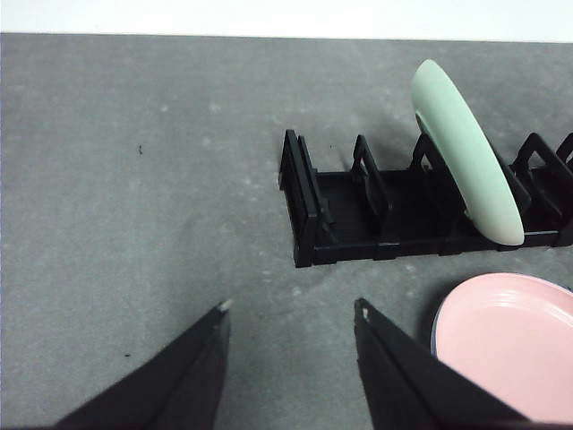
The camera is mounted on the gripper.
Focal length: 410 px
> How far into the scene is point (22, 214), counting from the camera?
About 40.2 centimeters.
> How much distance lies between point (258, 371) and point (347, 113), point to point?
About 38.9 centimeters.
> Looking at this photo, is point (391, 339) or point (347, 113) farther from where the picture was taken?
Point (347, 113).
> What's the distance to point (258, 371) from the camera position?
About 33.2 centimeters.
